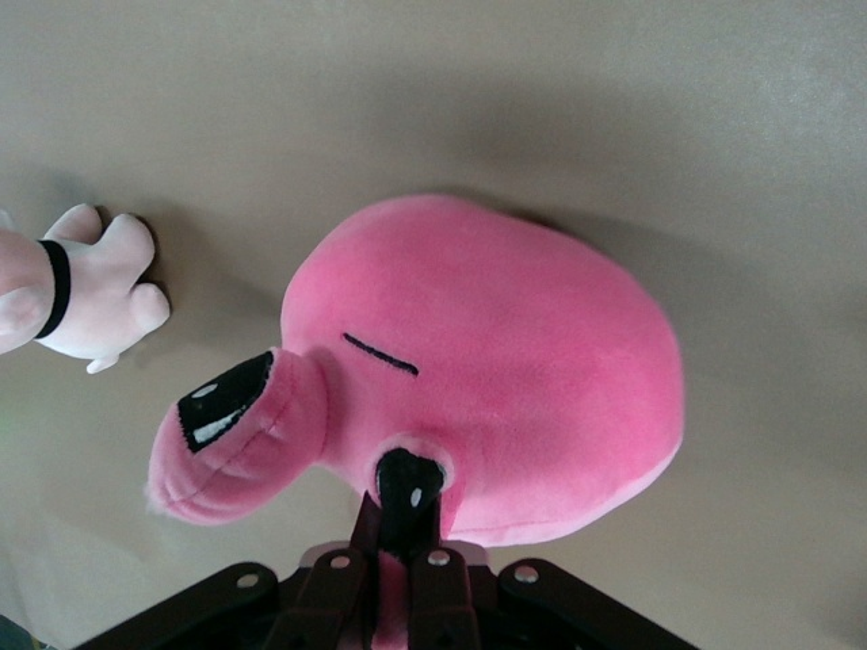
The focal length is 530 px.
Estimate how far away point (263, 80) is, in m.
0.335
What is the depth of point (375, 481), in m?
0.131
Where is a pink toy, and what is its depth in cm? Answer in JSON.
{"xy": [71, 294], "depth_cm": 36.7}
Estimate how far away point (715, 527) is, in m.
0.335
